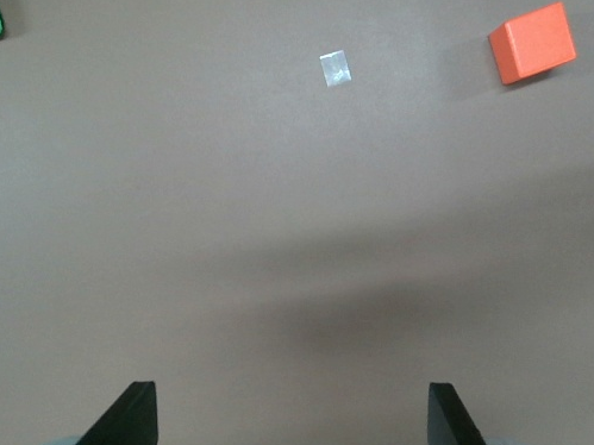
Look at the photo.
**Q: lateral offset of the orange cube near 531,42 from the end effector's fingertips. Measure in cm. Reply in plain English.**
In the left-right direction, the orange cube near 531,42 is displaced from the claw by 18.6 centimeters to the right.

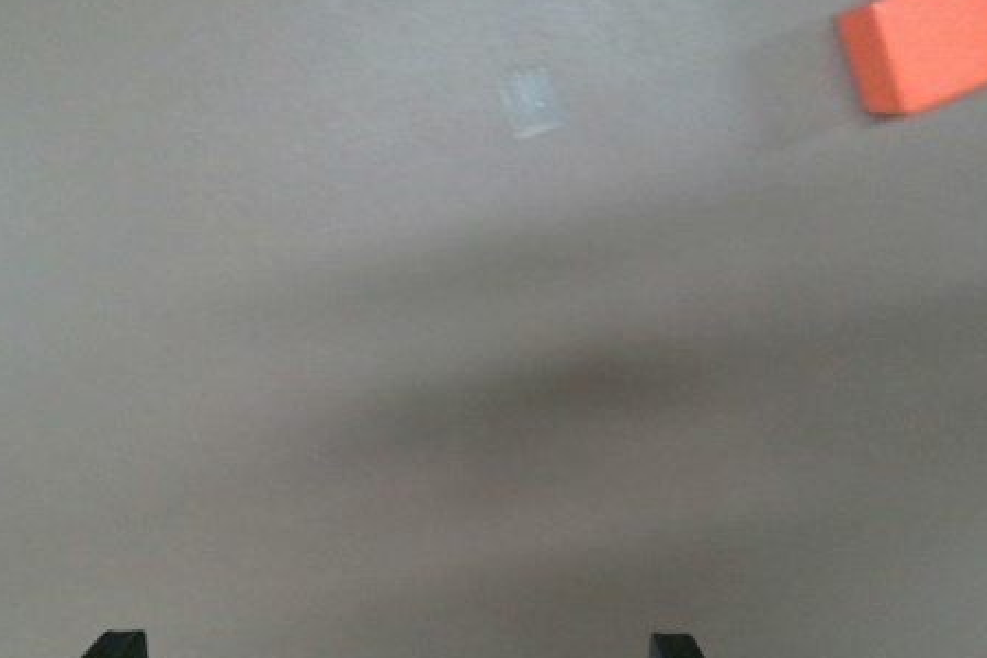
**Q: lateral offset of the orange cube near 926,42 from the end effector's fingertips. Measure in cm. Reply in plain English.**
In the left-right direction, the orange cube near 926,42 is displaced from the claw by 20.6 centimeters to the right.

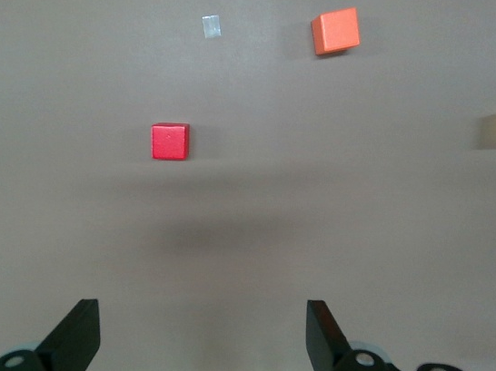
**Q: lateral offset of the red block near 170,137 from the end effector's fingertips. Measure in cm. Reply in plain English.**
In the left-right direction, the red block near 170,137 is displaced from the claw by 7.0 centimeters to the left.

